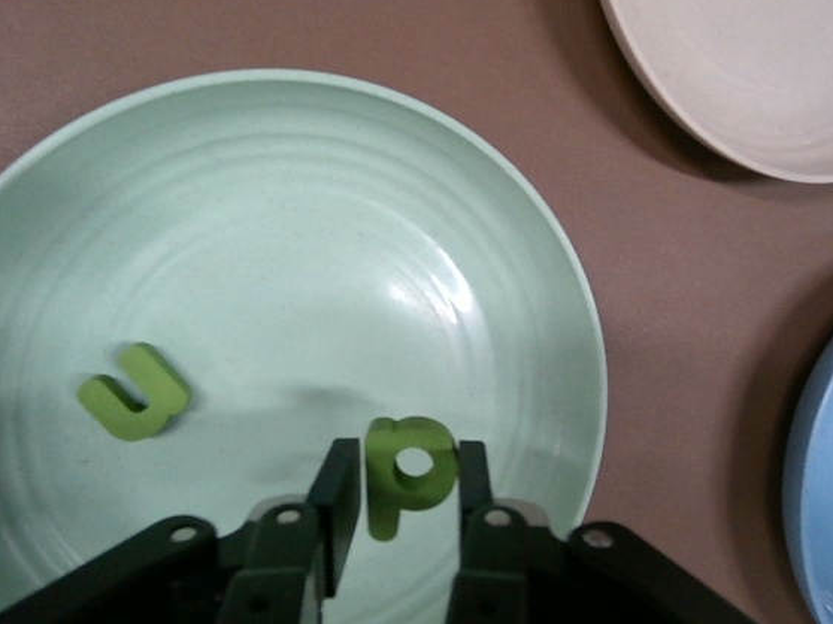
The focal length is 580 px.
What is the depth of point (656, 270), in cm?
22.8
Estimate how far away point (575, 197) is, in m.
0.22
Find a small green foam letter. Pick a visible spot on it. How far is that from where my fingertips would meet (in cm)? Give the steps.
Where the fingertips would meet: at (408, 490), depth: about 16.4 cm
Small green foam letter: at (133, 421), depth: about 16.7 cm
Forward = object depth - fingertip depth = 16.7 - 16.4 = 0.3 cm
Right of the fingertips: about -8.0 cm
Down from the fingertips: about -1.9 cm
Straight-line distance = sqrt(forward^2 + right^2 + down^2) = sqrt(0.3^2 + (-8.0)^2 + (-1.9)^2) = 8.2 cm
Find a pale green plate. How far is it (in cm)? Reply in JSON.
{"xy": [329, 254], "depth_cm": 18.7}
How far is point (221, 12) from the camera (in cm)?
18.1
